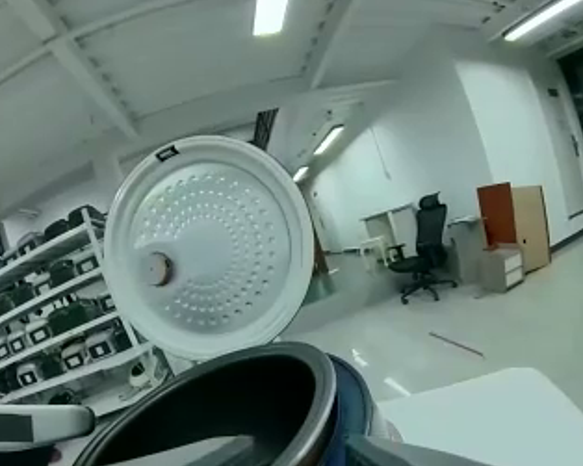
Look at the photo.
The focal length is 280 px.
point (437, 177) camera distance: 3240 mm
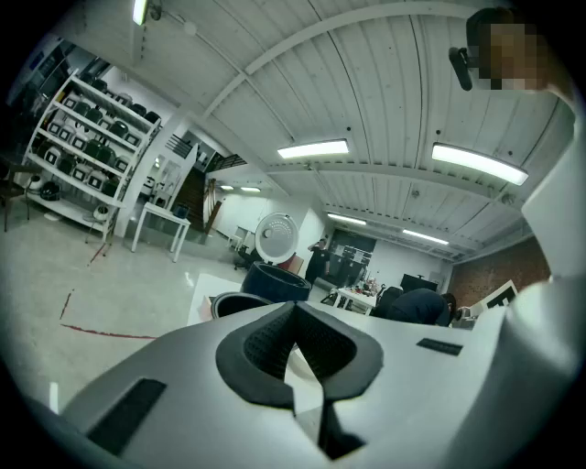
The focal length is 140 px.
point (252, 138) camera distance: 2613 mm
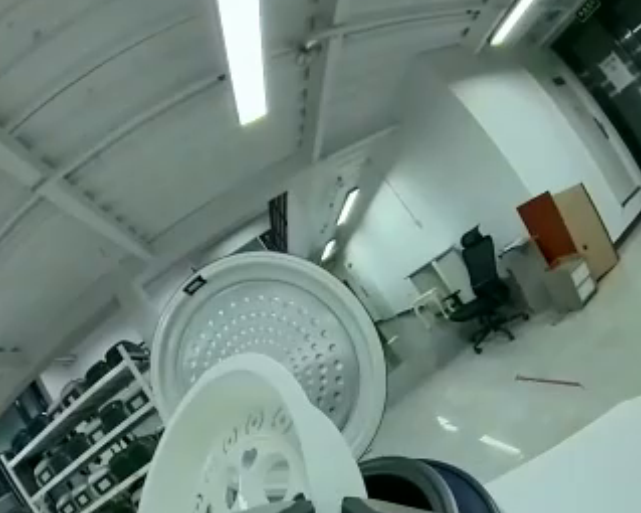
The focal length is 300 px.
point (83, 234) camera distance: 2250 mm
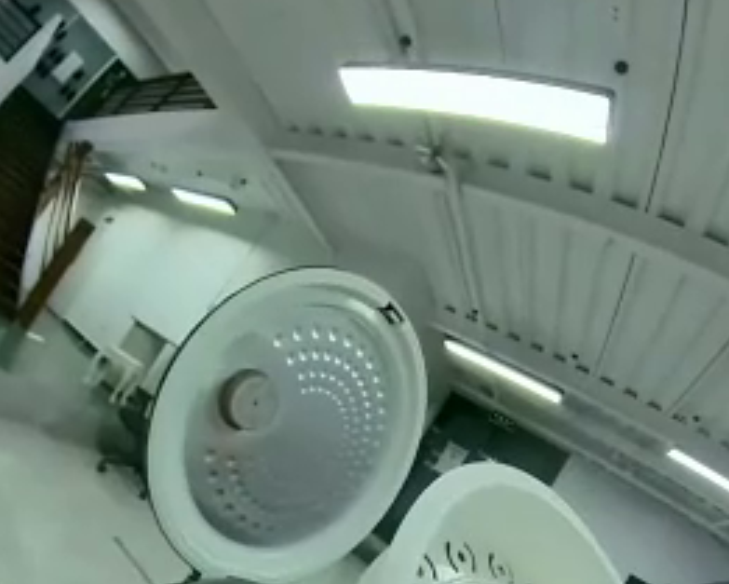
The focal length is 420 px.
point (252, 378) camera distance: 279 mm
